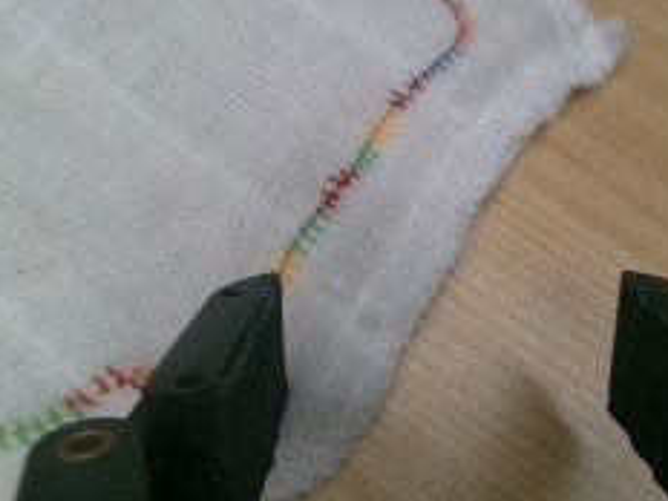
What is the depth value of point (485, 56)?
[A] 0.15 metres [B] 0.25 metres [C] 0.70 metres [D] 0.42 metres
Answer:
[A]
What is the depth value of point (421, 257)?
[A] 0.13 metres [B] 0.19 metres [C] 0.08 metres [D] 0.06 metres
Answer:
[A]
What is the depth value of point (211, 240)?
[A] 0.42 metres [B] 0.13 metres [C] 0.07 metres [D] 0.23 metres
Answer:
[B]
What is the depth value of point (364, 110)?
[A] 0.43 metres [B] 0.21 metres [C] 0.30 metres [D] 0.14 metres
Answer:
[D]
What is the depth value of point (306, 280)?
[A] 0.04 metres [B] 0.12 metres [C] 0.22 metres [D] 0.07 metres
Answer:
[B]
